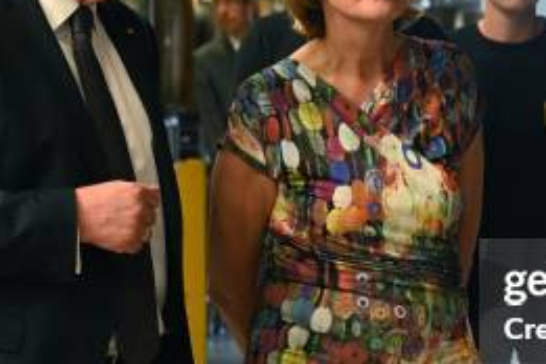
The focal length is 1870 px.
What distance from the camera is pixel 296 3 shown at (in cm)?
309

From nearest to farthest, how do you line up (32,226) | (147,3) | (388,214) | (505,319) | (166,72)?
(32,226) < (388,214) < (505,319) < (147,3) < (166,72)

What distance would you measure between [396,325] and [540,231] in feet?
5.46

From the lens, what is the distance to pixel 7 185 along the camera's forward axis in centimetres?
253

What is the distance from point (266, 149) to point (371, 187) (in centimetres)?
17

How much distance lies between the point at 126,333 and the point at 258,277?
1.45 ft

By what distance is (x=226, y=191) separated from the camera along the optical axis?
297cm

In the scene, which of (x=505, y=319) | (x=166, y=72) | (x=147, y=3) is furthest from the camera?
(x=166, y=72)

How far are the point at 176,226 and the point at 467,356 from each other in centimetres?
53

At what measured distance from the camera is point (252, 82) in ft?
9.80

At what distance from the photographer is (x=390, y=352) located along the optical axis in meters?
2.88

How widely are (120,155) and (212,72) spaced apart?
5702 millimetres

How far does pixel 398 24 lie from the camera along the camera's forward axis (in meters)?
3.81

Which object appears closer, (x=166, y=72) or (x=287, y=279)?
(x=287, y=279)

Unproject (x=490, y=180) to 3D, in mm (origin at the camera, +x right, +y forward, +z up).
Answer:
(525, 4500, 2)

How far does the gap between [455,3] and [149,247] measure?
15.0 metres

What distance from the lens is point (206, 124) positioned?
8389 mm

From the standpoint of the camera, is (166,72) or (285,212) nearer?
(285,212)

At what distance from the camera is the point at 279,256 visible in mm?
2932

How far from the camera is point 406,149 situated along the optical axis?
9.73 feet

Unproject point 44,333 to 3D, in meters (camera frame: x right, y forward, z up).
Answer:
(-0.30, 2.50, -0.20)

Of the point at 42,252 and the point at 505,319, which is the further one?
the point at 505,319

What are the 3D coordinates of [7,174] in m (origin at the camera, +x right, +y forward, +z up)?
(-0.36, 2.53, 0.01)
